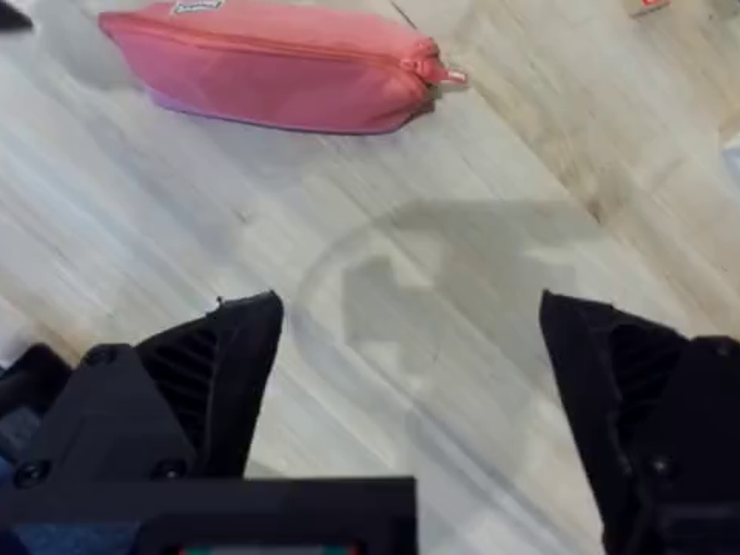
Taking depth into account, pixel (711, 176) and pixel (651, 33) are 129 mm apart.
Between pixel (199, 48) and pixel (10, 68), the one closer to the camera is pixel (199, 48).
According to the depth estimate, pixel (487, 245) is 473 mm from the camera.
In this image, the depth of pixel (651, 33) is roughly 440 mm.
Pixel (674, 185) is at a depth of 458 mm.
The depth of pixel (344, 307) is 487 mm.
